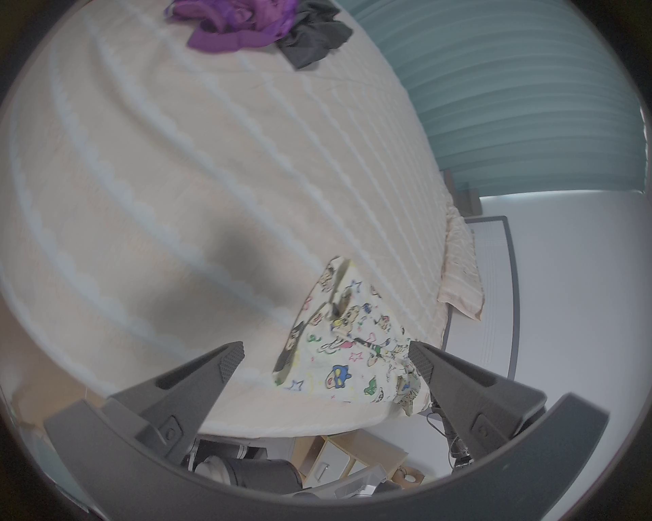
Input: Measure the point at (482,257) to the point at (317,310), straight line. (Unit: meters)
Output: about 1.357m
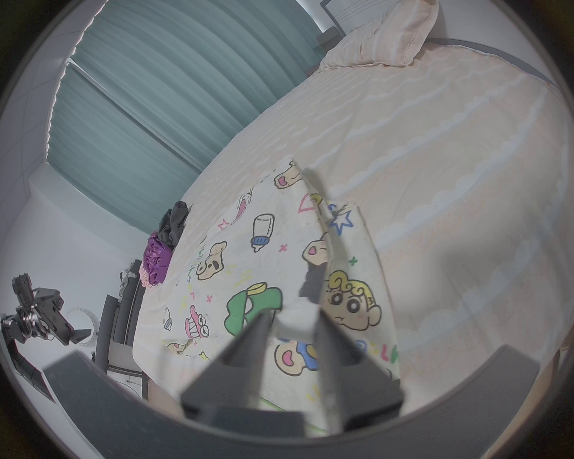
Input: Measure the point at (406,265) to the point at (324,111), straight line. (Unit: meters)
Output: about 0.367m
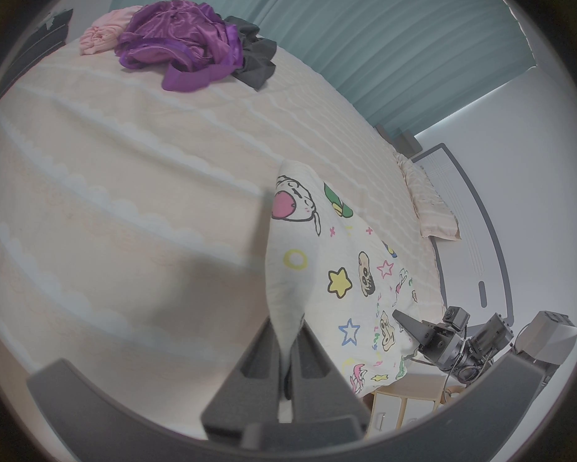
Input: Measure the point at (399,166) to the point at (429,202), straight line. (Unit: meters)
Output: about 0.321m
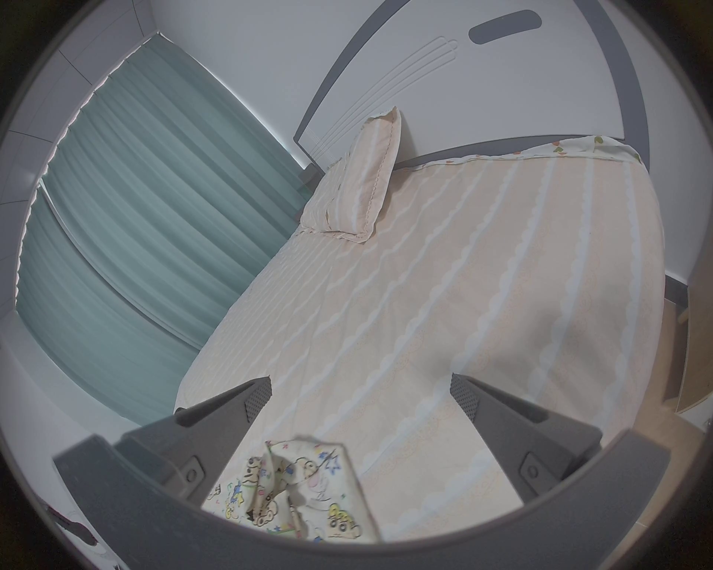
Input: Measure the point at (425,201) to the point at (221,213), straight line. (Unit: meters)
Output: about 1.466m
